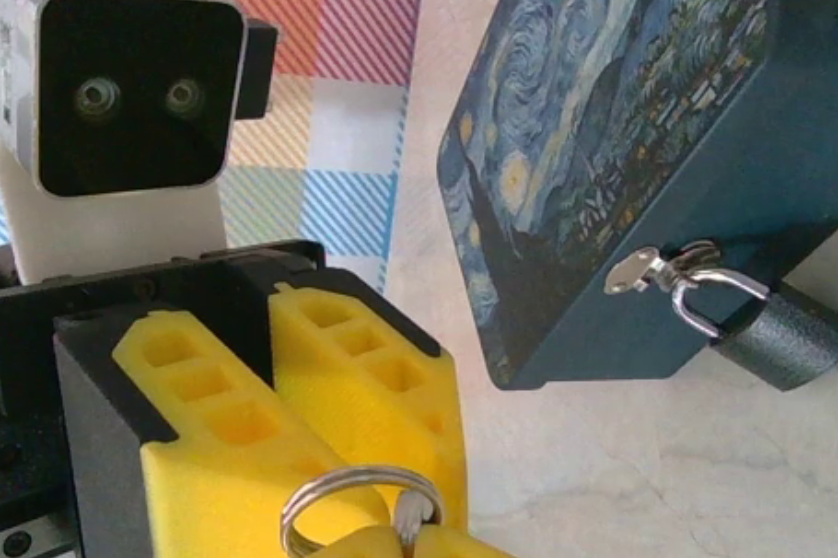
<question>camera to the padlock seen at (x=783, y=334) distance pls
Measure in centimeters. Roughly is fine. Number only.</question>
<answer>21</answer>
